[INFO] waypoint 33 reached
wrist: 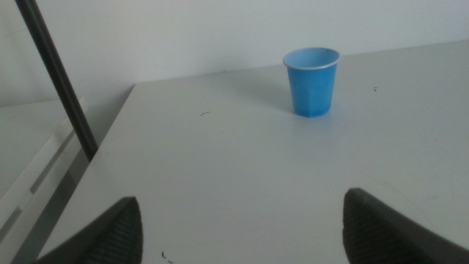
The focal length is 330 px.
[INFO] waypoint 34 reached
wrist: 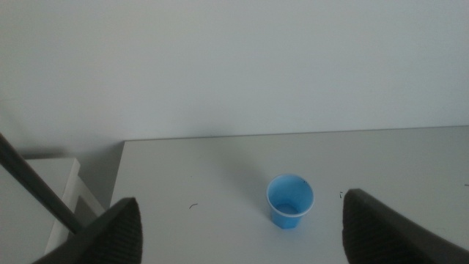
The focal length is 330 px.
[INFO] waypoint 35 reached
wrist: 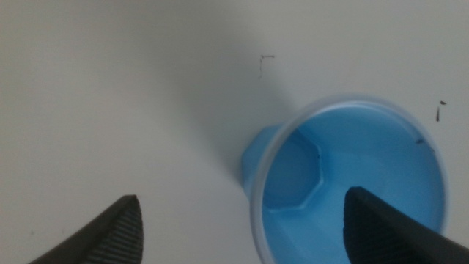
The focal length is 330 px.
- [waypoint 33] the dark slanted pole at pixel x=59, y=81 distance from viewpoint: 405 mm
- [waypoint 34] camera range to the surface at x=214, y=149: 652 mm
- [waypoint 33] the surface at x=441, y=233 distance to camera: 263 mm
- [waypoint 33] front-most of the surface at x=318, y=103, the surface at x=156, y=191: The surface at x=156, y=191
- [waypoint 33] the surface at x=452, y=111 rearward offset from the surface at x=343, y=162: 54 mm
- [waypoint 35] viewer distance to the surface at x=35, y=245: 156 mm
